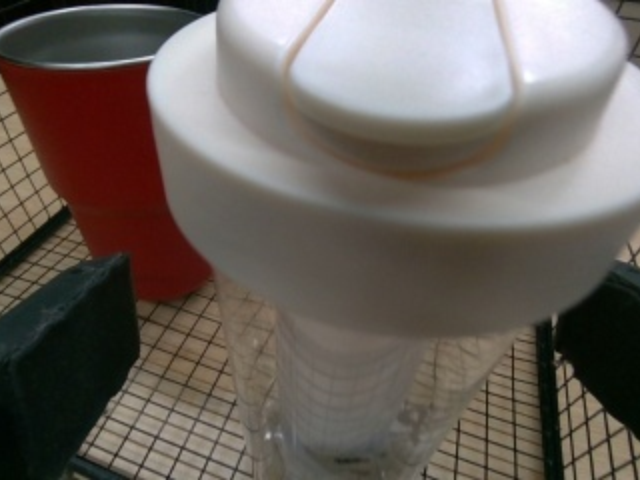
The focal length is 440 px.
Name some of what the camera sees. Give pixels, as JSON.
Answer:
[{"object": "white-lidded clear bottle", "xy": [407, 201]}]

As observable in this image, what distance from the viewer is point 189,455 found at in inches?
7.33

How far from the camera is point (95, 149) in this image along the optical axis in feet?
0.525

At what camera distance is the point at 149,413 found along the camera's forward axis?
19.9cm

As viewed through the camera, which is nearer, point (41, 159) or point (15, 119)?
point (41, 159)

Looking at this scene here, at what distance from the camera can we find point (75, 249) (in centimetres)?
27.3

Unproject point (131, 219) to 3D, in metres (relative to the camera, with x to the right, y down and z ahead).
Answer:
(-0.082, -0.009, 0.186)

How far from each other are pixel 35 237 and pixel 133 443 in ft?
0.526

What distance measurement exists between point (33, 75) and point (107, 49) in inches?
2.60

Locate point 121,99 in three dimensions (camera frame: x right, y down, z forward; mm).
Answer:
(-70, -50, 150)

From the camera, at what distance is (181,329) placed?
0.761 feet

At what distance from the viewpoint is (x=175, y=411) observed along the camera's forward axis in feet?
0.657

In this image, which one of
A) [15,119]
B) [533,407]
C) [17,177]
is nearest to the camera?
[533,407]

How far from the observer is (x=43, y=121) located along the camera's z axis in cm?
15.5

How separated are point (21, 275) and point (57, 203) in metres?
0.074

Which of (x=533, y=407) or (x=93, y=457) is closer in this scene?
(x=93, y=457)

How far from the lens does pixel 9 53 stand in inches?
6.42

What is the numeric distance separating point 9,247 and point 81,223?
0.417ft
